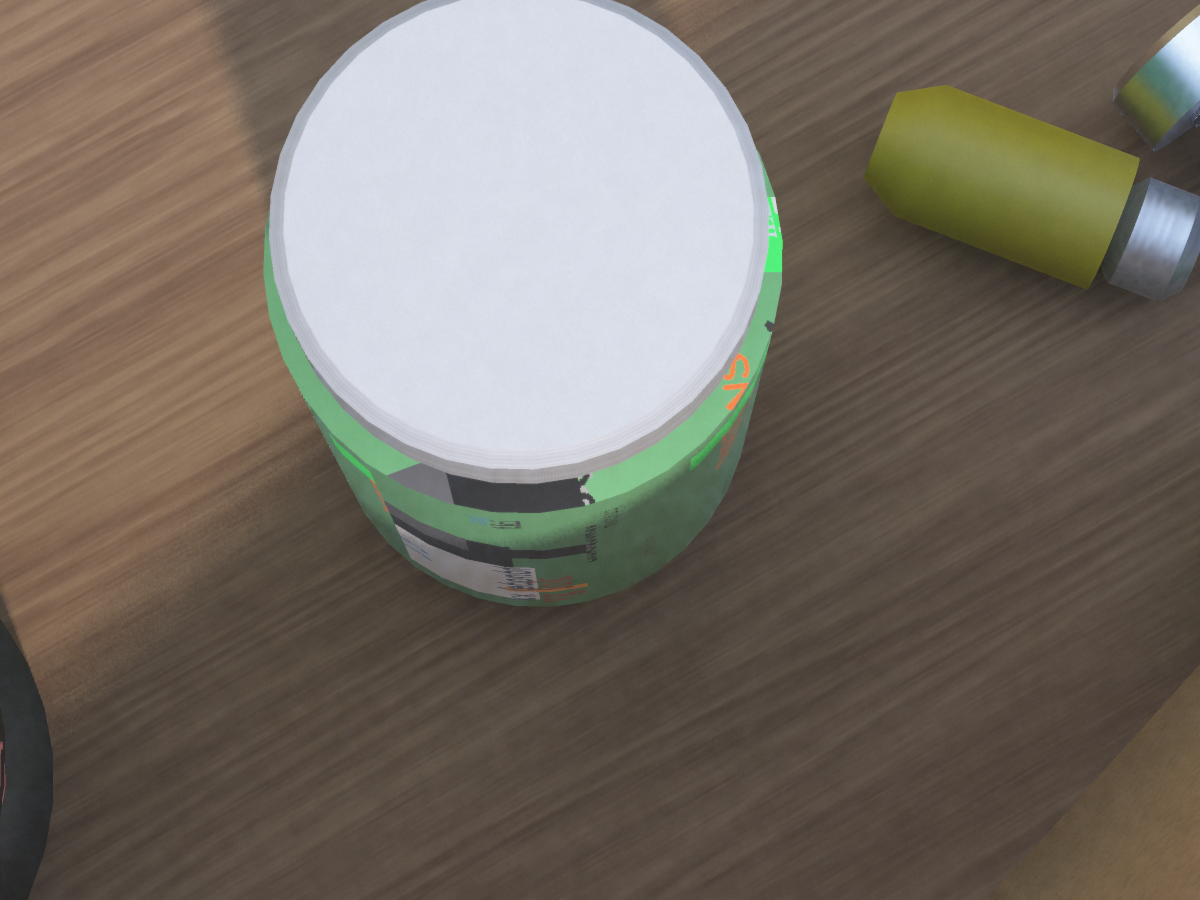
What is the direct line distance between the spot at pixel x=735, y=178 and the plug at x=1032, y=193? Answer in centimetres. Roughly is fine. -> 12 cm
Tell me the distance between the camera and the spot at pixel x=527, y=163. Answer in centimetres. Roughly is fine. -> 38 cm
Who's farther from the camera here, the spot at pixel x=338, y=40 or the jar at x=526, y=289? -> the spot at pixel x=338, y=40
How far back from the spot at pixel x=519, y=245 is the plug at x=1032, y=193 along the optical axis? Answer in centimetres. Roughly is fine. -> 11 cm
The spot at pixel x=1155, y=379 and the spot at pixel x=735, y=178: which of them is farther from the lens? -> the spot at pixel x=1155, y=379
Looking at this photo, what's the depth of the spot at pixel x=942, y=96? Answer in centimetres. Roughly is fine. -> 49 cm
